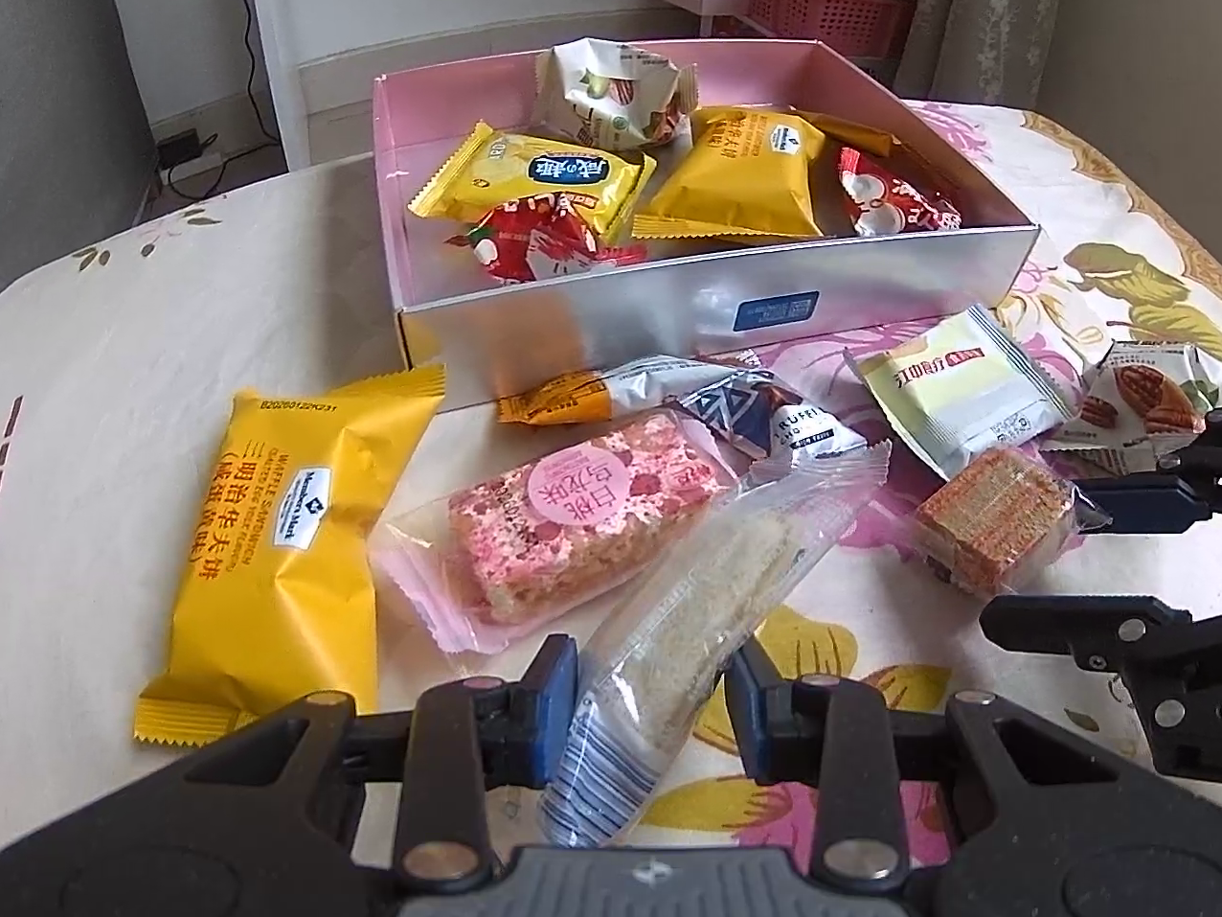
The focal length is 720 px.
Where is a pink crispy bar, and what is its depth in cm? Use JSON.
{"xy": [530, 564], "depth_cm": 17.6}
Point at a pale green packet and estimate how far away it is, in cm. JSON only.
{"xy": [961, 392], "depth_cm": 23.6}
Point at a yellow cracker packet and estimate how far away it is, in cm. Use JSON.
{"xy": [274, 599], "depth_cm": 14.7}
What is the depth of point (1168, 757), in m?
0.12
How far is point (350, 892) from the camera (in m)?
0.05
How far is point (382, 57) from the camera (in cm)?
96.1
